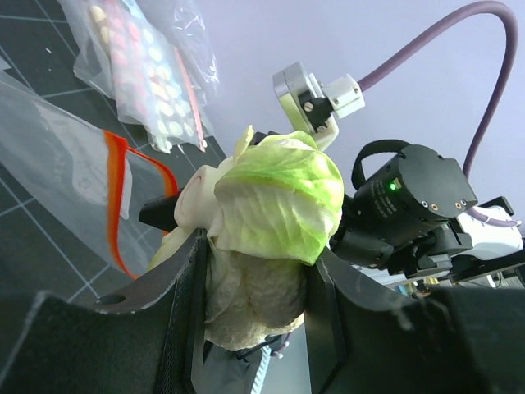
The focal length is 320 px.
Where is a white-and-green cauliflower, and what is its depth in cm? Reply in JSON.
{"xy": [267, 207], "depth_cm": 10.8}
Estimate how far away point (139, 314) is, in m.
0.061
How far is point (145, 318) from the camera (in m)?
0.064
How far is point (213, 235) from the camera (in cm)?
11.9
